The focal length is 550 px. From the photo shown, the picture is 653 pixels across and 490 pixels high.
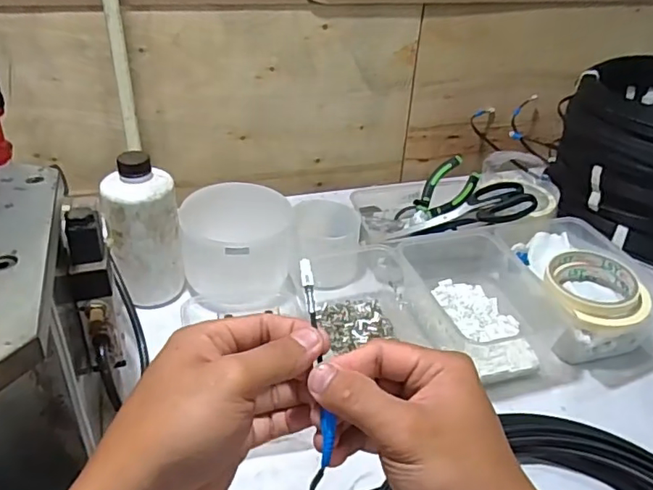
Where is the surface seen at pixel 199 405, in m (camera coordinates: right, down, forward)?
(-0.056, 0.071, 0.243)

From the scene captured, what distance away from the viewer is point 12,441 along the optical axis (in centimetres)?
35.7

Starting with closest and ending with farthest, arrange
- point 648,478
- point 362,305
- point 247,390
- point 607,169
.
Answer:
point 247,390 < point 648,478 < point 362,305 < point 607,169

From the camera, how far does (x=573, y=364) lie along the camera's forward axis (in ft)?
1.830

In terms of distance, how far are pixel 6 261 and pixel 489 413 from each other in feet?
0.887

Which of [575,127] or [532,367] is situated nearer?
[532,367]

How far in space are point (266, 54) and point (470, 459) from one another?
695 mm

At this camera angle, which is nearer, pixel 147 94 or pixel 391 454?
pixel 391 454

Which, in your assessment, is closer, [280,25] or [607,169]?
[607,169]

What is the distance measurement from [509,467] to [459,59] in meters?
0.800

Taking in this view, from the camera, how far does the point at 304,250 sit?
61.1cm

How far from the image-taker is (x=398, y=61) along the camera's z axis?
35.05 inches

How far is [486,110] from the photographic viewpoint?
984mm

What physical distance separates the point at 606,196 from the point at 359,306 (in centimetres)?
36.6

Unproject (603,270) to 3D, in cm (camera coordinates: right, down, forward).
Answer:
(29.0, 2.7, 57.8)

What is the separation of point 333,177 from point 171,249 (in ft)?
1.499

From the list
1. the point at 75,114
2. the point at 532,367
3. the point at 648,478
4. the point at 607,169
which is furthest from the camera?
the point at 75,114

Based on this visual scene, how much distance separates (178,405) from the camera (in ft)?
0.800

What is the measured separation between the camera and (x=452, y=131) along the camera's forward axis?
3.289ft

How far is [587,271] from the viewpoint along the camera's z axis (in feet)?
1.928

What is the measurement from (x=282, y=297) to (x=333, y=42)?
445 mm

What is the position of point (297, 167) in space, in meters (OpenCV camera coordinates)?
(-0.050, -0.133, 0.952)

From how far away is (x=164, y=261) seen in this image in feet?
1.908
